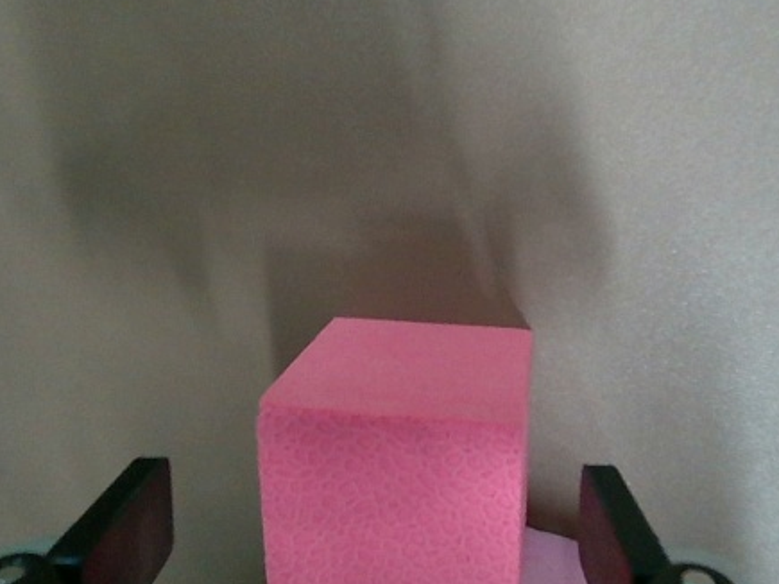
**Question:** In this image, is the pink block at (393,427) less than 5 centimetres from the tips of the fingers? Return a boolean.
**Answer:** True

